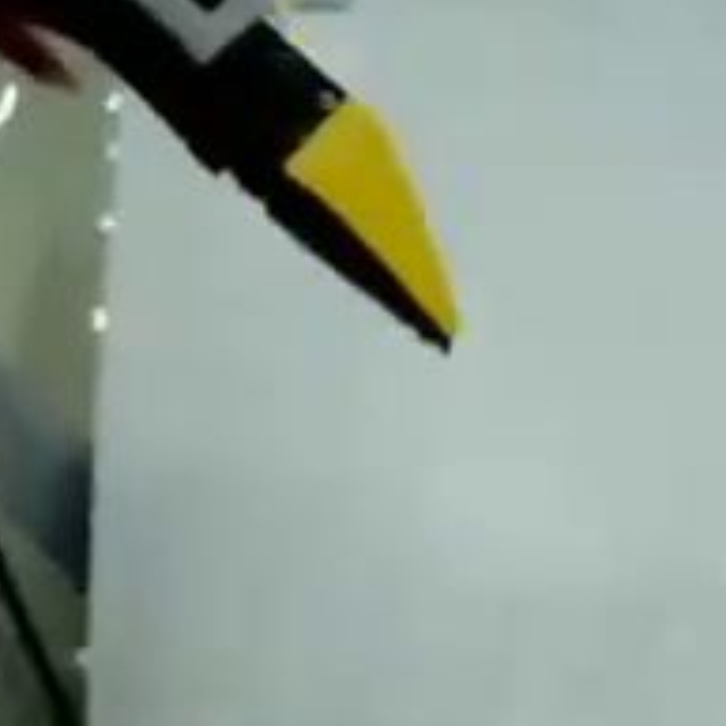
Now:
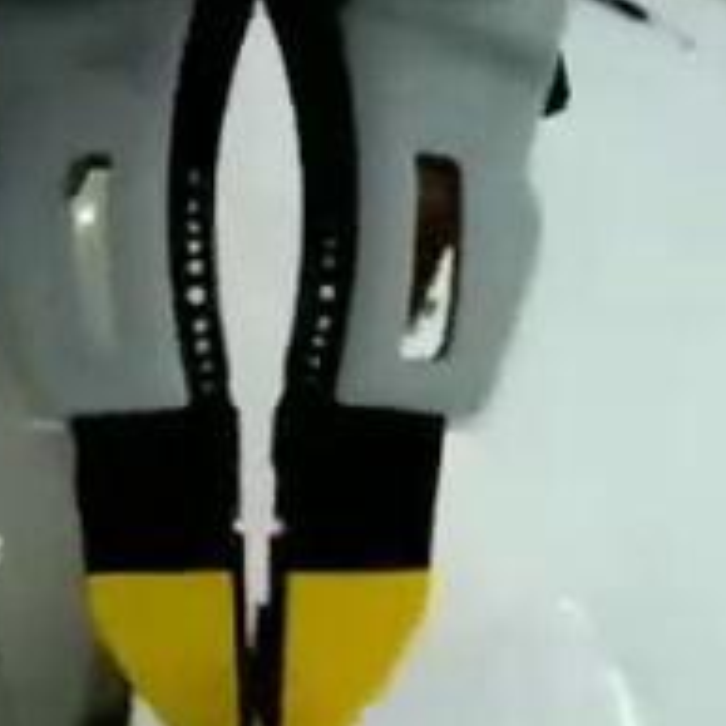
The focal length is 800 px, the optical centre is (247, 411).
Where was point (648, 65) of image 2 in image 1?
[553, 7]
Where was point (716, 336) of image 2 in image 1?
[663, 236]
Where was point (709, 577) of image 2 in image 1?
[696, 469]
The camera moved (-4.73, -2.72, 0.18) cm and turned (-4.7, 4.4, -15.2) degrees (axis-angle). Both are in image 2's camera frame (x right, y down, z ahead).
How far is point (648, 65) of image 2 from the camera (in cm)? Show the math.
Same point in image 1: (553, 7)
Lens distortion: too large to triangulate
Estimated depth: about 75.9 cm
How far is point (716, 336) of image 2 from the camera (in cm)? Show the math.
Same point in image 1: (663, 236)
Lens distortion: too large to triangulate
Estimated depth: about 40.3 cm
